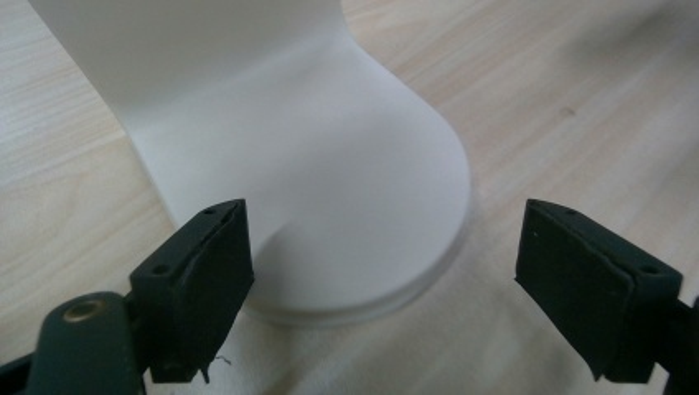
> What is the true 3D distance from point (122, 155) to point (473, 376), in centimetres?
15.1 cm
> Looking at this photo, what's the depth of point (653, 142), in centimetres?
13.9 cm
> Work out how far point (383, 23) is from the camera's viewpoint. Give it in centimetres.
20.0 cm
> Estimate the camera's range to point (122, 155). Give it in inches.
5.8 in
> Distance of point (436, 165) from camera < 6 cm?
nope
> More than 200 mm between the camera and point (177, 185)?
nope
